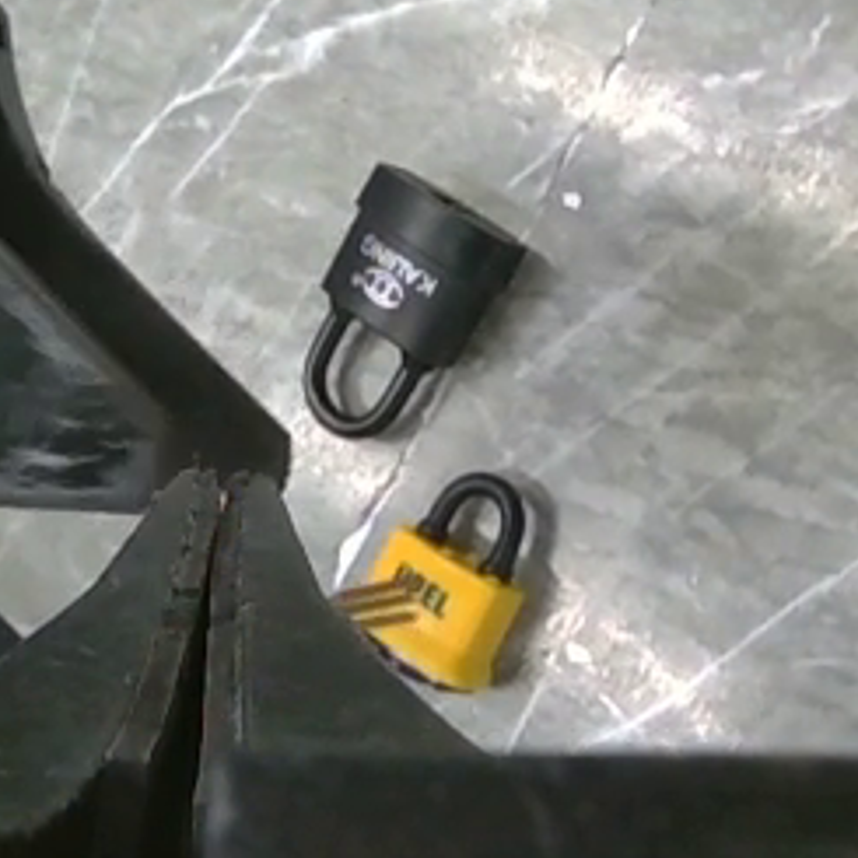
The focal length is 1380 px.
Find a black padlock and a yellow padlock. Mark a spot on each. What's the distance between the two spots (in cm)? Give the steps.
Black padlock: at (414, 274), depth: about 44.1 cm
Yellow padlock: at (439, 607), depth: about 42.2 cm
Offset in the image plane: about 10.3 cm
Depth offset = 44.1 - 42.2 = 1.9 cm
Total distance = sqrt(offset in the image plane^2 + depth offset^2) = sqrt(10.3^2 + 1.9^2) = 10.5 cm
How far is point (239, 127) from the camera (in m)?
0.524
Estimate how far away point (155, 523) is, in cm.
12.5
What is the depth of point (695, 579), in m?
0.406
